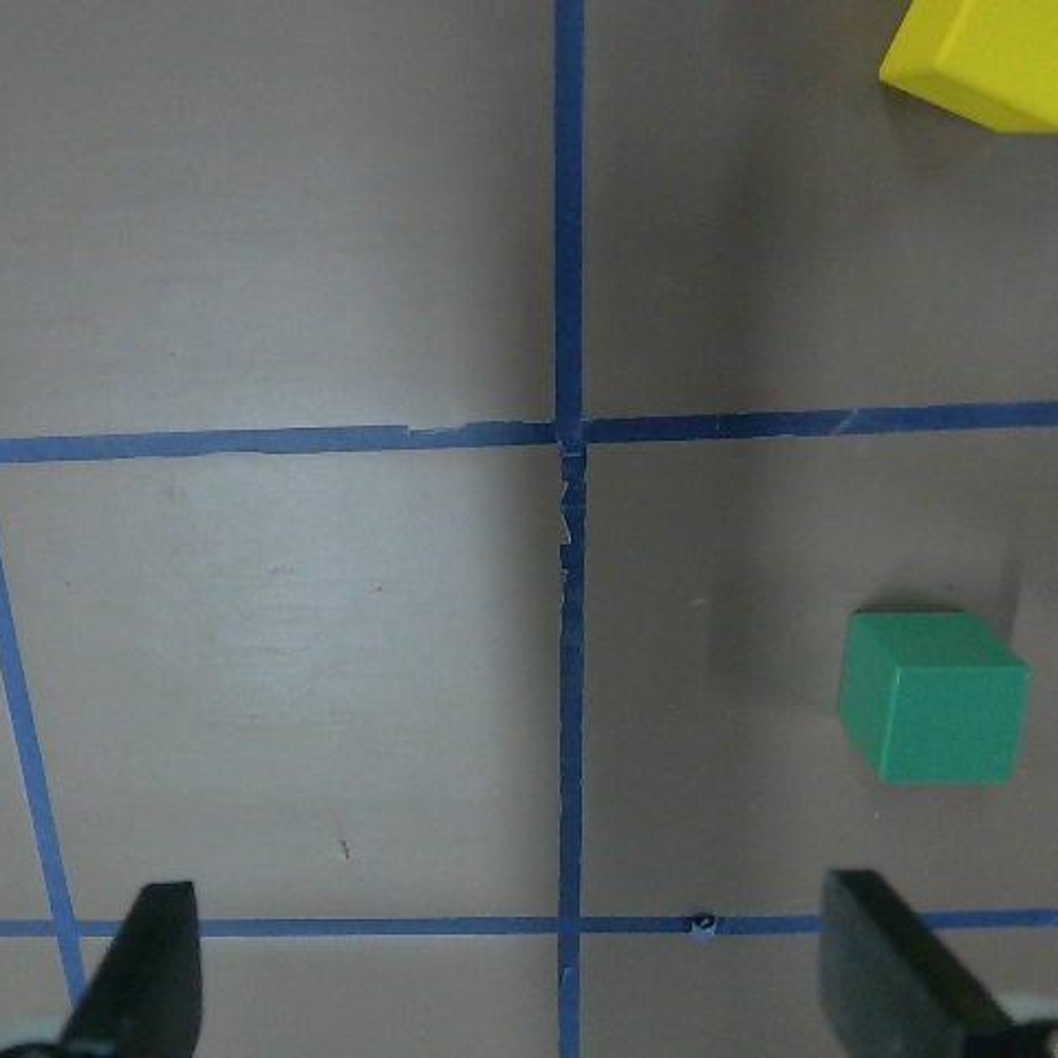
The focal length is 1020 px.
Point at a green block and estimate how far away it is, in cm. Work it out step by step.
Location: (933, 704)
Edges: (840, 697), (1026, 697)
Apparent size = 1026 - 840 = 186 px
Real size ≈ 6.8 cm
Depth = focal length * real size / apparent size = 1020 * 6.8 / 186 = 37.3 cm
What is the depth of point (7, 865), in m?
0.48
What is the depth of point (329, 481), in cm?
40.6
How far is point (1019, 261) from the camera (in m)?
0.36
